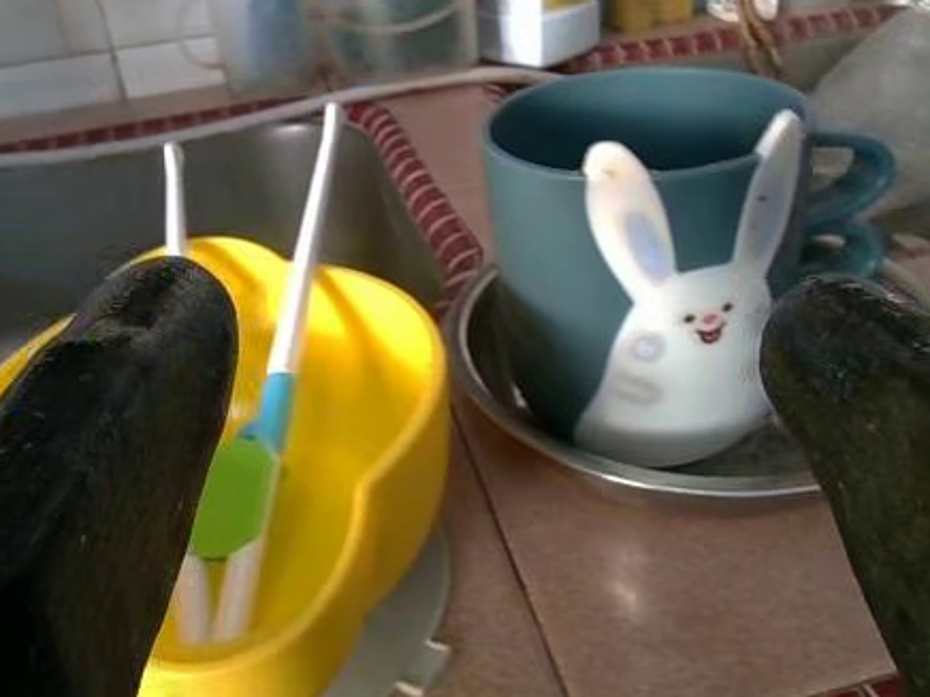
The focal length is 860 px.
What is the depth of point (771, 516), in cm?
22.3
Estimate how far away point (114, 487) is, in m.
0.067
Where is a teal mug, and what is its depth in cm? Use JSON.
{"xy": [630, 363], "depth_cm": 21.2}
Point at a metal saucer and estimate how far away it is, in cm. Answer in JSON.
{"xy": [766, 467], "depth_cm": 22.5}
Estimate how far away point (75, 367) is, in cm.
7.3
